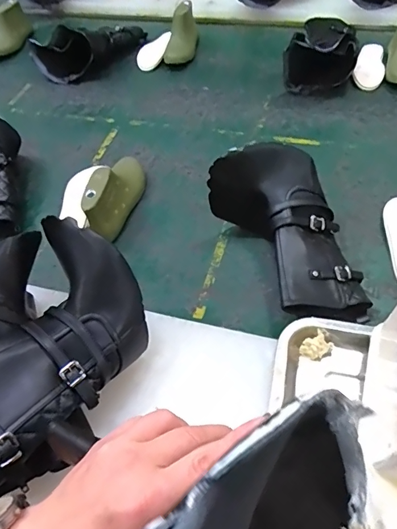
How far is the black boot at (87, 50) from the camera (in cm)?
95.1
